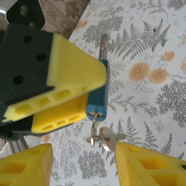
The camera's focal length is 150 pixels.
What's the depth of the padlock at (97, 91) in this frame (mm)? Answer in a sentence. Answer: The padlock at (97, 91) sits about 94 mm away.
Say the move that gets the fingers lined up with the padlock at (97, 91). In mm, please. Tell me briefly. Answer: 8 mm right and 33 mm up, roughly.
